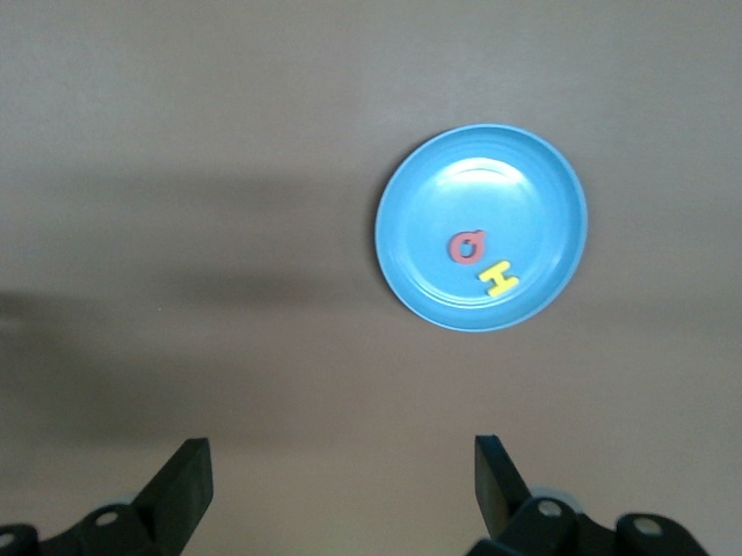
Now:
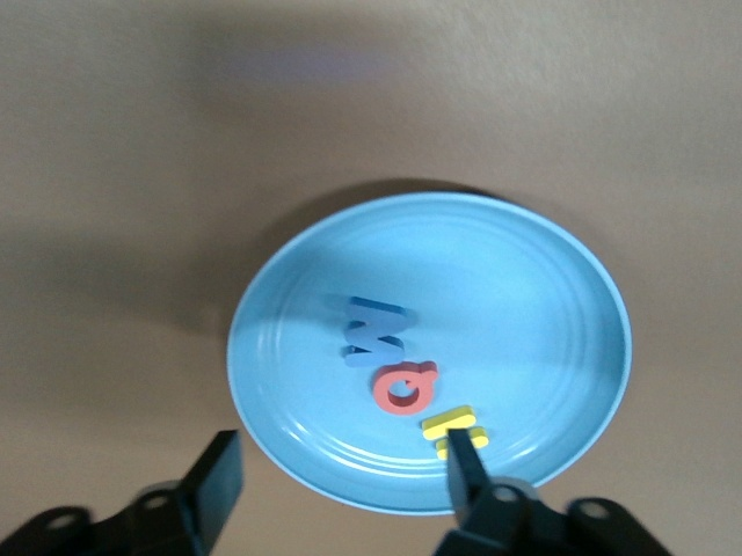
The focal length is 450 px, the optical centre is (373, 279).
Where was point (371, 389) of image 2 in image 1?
[449, 248]
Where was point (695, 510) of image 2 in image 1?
[651, 327]
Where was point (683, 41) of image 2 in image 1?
[575, 53]
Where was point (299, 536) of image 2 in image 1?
[405, 379]
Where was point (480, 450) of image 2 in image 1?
[513, 287]
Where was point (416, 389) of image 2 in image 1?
[474, 245]
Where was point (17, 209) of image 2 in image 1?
[266, 161]
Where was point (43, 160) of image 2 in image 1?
[284, 134]
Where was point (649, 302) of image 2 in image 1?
[590, 184]
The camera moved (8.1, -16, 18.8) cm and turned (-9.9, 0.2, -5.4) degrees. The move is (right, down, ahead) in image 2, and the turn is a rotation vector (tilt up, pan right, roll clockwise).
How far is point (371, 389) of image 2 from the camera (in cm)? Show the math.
In image 1: (449, 248)
Lens distortion: small
Corrected for the turn = (449, 248) rotated by (9.9, -0.2, 5.4) degrees = (456, 176)
Shift in y = 176 − 389 = -213 px
Pixels from centre = 176 − 279 = -103 px
Depth = (focal length × move down − pixels from centre × move ahead) ÷ shift = (450 × (-16) − (-103) × 18.8) ÷ (-213) = (-7200 − (-1936.4)) ÷ (-213) = -5263.6 ÷ (-213) = 24.7 cm
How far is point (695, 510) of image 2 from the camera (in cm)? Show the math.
In image 1: (651, 327)
Lens distortion: small
Corrected for the turn = (651, 327) rotated by (9.9, -0.2, 5.4) degrees = (644, 275)
Shift in y = 275 − 510 = -235 px
Pixels from centre = 275 − 279 = -4 px
Depth = (focal length × move down − pixels from centre × move ahead) ÷ shift = (450 × (-16) − (-4) × 18.8) ÷ (-235) = (-7200 − (-75.2)) ÷ (-235) = -7124.8 ÷ (-235) = 30.3 cm
